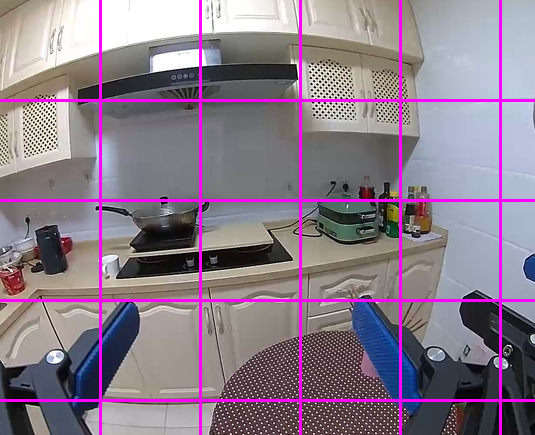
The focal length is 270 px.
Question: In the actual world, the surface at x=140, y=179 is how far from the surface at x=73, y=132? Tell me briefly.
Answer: Best guess: 47.1 cm.

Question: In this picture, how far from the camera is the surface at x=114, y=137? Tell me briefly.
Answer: Maybe 126.4 cm.

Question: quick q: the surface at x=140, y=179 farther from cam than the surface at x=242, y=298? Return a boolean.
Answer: True

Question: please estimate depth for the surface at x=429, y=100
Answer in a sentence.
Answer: It's 115.0 cm away.

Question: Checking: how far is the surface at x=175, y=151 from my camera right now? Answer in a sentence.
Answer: The surface at x=175, y=151 sits about 135.9 cm away.

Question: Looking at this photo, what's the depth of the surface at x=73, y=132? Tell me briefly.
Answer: About 97.7 cm.

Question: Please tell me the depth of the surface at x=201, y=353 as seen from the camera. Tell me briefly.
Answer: Looks like 103.2 cm.

